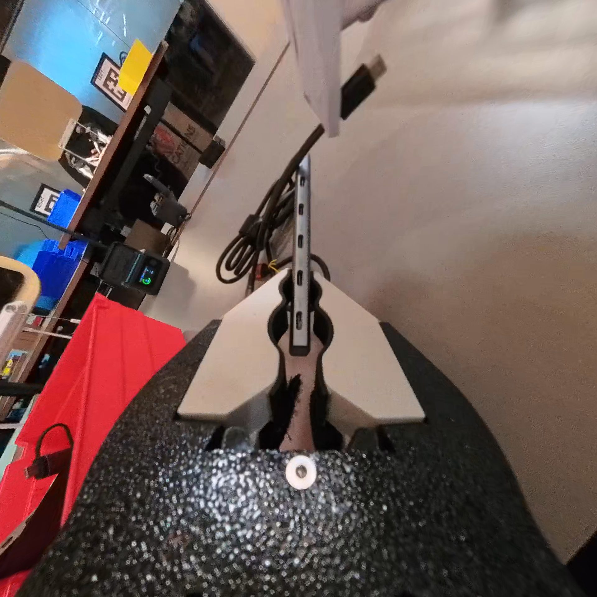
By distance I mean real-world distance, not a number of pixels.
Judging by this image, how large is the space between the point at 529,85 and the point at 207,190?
18.87 inches

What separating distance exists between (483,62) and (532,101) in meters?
0.059

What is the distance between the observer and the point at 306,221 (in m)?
0.137

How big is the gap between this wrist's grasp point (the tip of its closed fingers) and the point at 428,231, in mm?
84

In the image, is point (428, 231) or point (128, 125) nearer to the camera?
point (428, 231)

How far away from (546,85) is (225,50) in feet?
14.325

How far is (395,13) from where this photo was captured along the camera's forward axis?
26.2 cm

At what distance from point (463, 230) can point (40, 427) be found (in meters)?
0.479

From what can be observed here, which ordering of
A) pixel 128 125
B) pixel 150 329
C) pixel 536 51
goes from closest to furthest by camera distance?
pixel 536 51
pixel 150 329
pixel 128 125

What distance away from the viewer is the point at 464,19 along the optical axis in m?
0.195

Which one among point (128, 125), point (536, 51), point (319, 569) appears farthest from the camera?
point (128, 125)

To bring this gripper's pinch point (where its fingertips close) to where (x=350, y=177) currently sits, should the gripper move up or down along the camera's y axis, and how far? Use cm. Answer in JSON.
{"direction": "up", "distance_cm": 9.0}

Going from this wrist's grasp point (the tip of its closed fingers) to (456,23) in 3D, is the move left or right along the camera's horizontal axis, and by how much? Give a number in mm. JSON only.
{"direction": "right", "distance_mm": 125}

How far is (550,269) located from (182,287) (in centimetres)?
41.5

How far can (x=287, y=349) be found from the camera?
19.9 cm

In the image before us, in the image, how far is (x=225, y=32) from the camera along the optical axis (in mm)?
3059

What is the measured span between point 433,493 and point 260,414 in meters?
0.043

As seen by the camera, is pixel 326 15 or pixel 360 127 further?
pixel 360 127

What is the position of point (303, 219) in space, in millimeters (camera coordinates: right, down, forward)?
(3, -43, 137)

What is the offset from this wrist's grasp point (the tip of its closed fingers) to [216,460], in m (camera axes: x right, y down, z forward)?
(-0.017, 0.048, -0.101)

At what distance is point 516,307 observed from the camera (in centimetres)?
11.2

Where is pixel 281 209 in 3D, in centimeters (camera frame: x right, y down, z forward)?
(-1.7, -9.0, 25.2)

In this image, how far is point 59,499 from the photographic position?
20.7 centimetres

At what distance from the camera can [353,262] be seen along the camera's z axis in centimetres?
18.4

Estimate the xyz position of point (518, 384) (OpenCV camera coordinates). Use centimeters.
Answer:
(9.1, 3.5, 10.3)

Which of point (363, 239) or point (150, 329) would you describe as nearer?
point (363, 239)

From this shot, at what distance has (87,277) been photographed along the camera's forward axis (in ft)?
5.164
